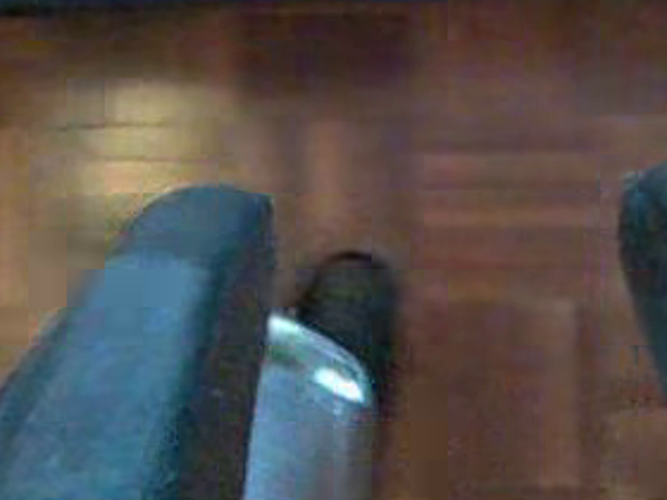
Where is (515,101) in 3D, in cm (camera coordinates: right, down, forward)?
(12.8, -10.5, 66.3)

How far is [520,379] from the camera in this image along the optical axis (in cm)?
67.3

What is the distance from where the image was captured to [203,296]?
7.4 cm

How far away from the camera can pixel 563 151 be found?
0.659 m

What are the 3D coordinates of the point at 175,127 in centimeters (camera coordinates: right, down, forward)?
(-11.2, -8.8, 69.7)

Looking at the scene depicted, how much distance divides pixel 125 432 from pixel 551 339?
0.630 meters

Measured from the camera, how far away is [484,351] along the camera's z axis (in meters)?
0.676

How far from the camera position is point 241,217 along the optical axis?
0.089 metres

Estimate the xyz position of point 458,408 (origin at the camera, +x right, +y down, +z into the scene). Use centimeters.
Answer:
(8.8, 11.0, 68.0)

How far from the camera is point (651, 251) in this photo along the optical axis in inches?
3.76

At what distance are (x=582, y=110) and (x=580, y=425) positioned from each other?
0.721 feet

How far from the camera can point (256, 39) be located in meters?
0.687

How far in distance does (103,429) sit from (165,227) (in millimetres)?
26

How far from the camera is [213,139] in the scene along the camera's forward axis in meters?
0.694

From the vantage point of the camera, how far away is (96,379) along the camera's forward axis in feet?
0.216
